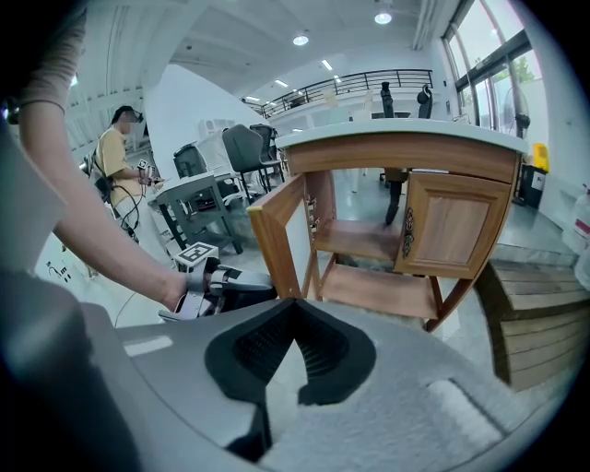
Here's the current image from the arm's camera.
Question: Camera distance of the surface at (248,165)?
1. 122 cm 2. 220 cm
Answer: 1

Question: Depth-wise, which is further back, the surface at (385,243) or the surface at (238,118)?
1. the surface at (385,243) 2. the surface at (238,118)
Answer: 2

Question: Do you think the surface at (419,228) or the surface at (213,122) is closer to the camera?
1. the surface at (213,122) 2. the surface at (419,228)
Answer: 2

